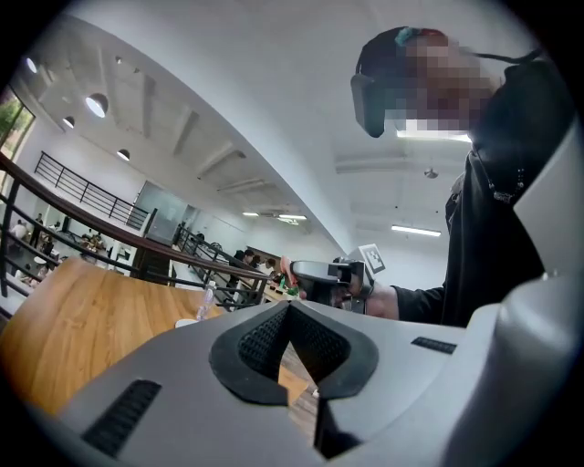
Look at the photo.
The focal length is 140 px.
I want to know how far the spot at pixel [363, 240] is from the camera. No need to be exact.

355 centimeters

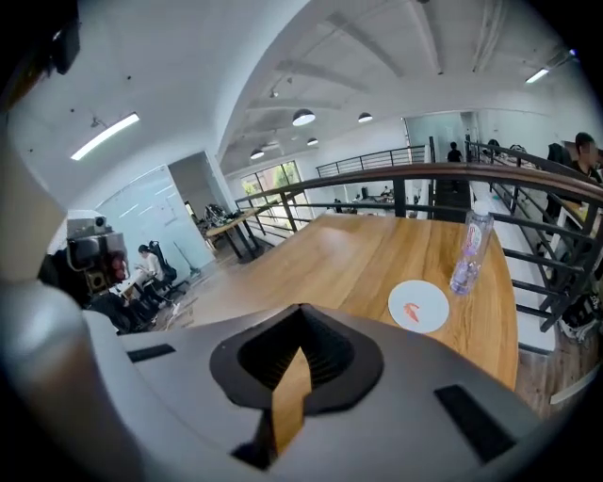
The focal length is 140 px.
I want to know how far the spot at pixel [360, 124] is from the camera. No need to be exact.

415 centimeters

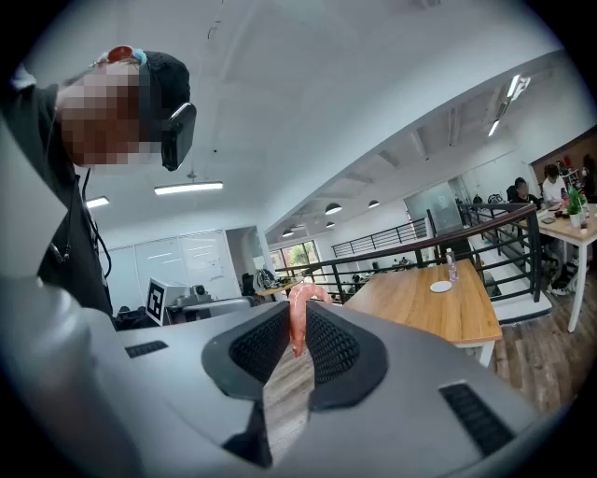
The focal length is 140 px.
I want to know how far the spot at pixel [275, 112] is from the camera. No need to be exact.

170 centimeters

